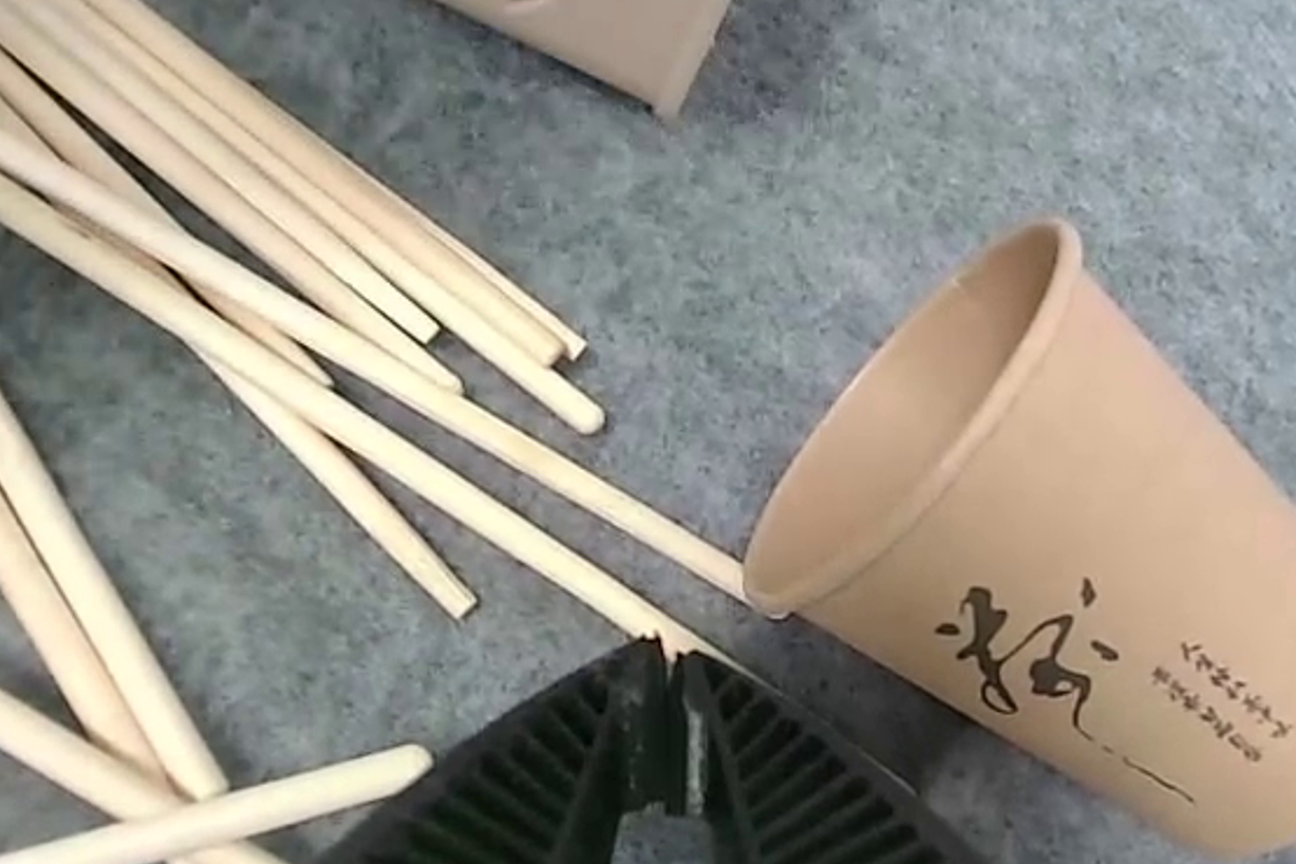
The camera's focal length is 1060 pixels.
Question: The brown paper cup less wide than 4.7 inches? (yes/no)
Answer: Yes.

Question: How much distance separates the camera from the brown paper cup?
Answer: 4.7 inches.

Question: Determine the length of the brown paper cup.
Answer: 3.4 inches.

